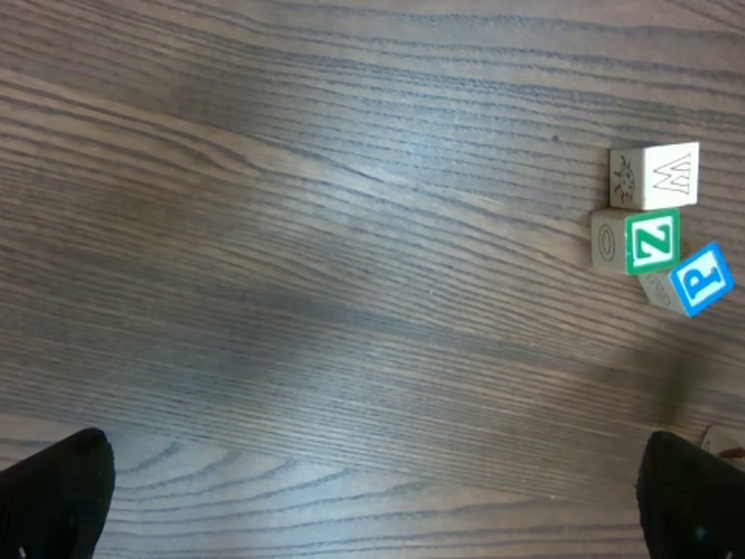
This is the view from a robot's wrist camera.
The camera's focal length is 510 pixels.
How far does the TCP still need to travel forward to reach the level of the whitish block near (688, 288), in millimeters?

~161 millimeters

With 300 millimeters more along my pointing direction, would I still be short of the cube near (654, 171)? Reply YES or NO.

NO

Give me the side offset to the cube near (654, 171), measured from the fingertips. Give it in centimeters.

13.9 centimeters right

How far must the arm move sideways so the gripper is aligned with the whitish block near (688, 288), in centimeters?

16.6 centimeters right

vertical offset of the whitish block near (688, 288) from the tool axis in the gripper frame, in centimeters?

4.5 centimeters down

